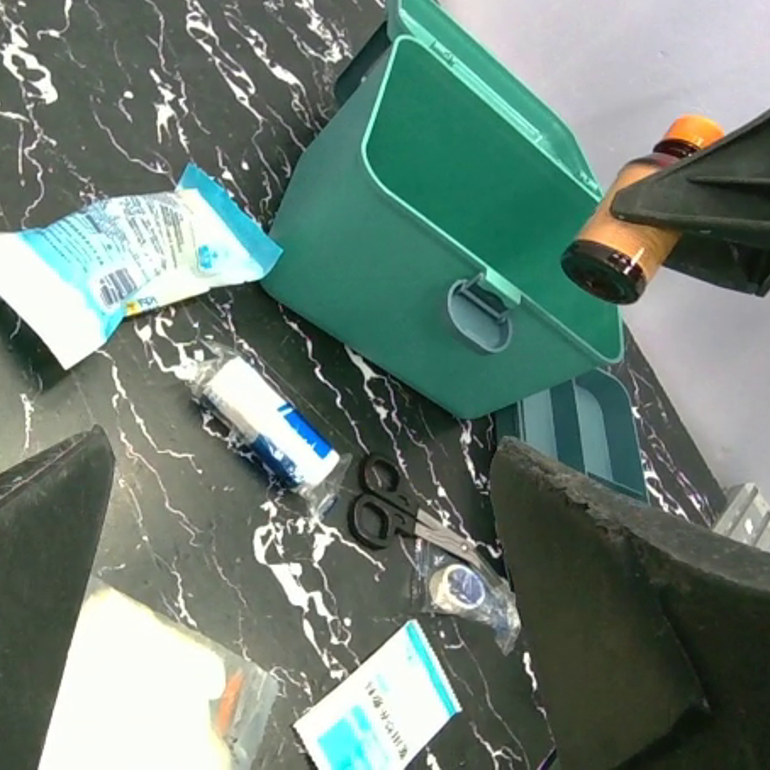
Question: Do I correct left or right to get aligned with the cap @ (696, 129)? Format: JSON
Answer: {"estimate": "right"}

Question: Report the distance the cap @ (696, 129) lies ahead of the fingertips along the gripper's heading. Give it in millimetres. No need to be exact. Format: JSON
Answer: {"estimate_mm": 234}

